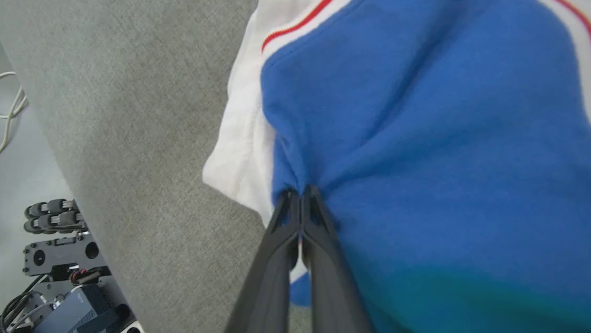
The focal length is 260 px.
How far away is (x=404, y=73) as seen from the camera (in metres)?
0.106

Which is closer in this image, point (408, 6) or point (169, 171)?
point (408, 6)

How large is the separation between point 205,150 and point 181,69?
0.166 ft

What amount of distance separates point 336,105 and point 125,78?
13.2 cm

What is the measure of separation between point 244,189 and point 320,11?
9.1 cm

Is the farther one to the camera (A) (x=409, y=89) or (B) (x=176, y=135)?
(B) (x=176, y=135)

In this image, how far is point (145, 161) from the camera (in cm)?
14.6

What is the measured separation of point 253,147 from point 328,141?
0.120 feet

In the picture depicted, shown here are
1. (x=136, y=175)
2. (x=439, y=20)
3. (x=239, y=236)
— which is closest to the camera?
(x=439, y=20)

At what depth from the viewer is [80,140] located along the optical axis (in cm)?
16.4

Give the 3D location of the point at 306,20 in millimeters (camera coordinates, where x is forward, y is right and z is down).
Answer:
(122, 5, -70)

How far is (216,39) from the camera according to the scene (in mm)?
142

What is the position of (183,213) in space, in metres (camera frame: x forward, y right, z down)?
(0.136, -0.058, 0.024)

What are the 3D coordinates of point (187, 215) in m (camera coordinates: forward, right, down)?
(0.135, -0.055, 0.025)

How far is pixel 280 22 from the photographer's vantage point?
0.131 meters

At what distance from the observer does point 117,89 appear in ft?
0.519

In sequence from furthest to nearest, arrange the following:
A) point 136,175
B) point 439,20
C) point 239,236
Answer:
point 136,175 → point 239,236 → point 439,20

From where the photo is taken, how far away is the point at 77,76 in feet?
0.556

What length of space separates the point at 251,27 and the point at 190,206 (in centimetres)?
9.9

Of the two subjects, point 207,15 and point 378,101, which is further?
point 207,15

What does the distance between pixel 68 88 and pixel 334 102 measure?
181 millimetres

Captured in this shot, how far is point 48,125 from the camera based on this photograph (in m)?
0.175

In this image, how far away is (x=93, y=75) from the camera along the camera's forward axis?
0.165 m
